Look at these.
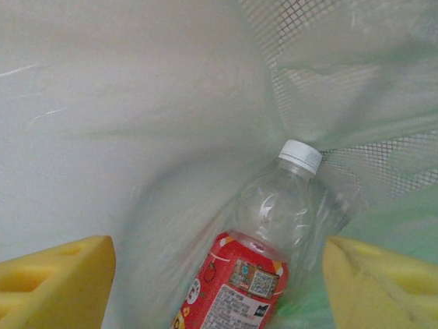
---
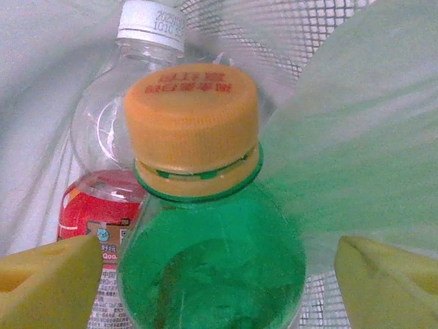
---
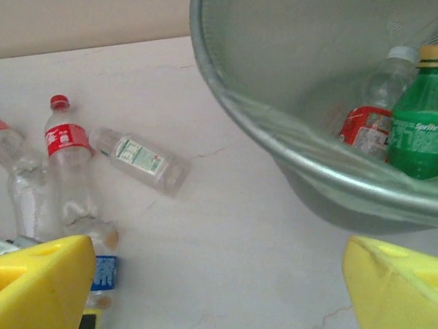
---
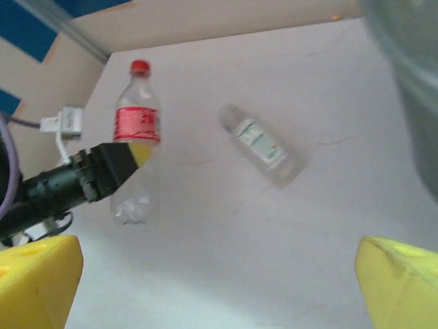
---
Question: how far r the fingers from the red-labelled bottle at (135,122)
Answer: I estimate 33.7 cm.

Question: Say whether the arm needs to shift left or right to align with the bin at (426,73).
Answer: Right.

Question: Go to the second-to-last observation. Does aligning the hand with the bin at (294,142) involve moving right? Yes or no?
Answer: Yes

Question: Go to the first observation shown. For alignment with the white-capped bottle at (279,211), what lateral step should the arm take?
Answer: Close to 4.6 cm to the right.

